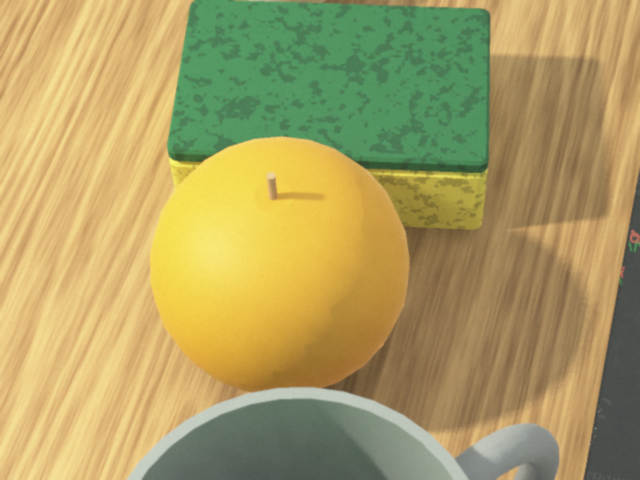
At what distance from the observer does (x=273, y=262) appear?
40.4 cm

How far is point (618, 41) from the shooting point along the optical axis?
21.04 inches

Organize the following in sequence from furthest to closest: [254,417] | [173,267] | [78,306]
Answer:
1. [78,306]
2. [173,267]
3. [254,417]

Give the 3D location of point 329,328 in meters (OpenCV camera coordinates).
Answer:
(0.003, 0.025, 0.409)

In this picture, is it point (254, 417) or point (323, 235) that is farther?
point (323, 235)

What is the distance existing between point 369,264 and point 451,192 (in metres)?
0.069

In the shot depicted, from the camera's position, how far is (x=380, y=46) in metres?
0.486

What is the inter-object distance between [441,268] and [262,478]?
0.125 metres

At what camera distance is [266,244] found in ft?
1.328

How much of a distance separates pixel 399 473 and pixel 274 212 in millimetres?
86

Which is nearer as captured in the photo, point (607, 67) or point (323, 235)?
point (323, 235)

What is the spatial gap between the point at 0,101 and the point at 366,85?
0.141 meters

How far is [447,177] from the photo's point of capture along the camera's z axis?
1.524 feet

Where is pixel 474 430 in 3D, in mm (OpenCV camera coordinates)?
(48, 59, 449)

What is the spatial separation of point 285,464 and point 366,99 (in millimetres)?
143

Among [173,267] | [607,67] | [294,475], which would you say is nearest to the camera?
[294,475]

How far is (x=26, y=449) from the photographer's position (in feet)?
1.475

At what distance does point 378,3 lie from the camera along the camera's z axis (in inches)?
21.60

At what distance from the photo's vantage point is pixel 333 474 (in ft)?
1.253

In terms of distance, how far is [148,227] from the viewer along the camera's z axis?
1.623ft

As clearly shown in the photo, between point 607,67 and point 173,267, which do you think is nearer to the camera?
point 173,267

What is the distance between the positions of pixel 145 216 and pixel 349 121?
81 mm

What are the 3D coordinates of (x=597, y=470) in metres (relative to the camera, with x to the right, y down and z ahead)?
(0.079, 0.066, 0.416)
